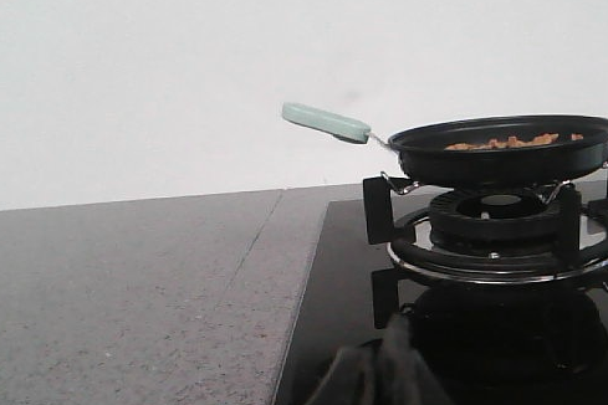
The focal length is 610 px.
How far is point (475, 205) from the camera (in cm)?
45.9
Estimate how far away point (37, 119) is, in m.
0.699
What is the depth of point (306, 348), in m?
0.340
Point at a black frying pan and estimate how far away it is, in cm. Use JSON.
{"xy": [427, 162], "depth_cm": 40.2}
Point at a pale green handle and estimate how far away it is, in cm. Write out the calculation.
Location: (347, 128)
Endpoints: (283, 109), (368, 135)
Apparent size = √((368 − 283)² + (135 − 109)²) = 89 px
Physical size ≈ 6.3 cm
Distance from the camera = focal length × physical size ÷ apparent size = 610 × 6.3 ÷ 89 = 43.2 cm
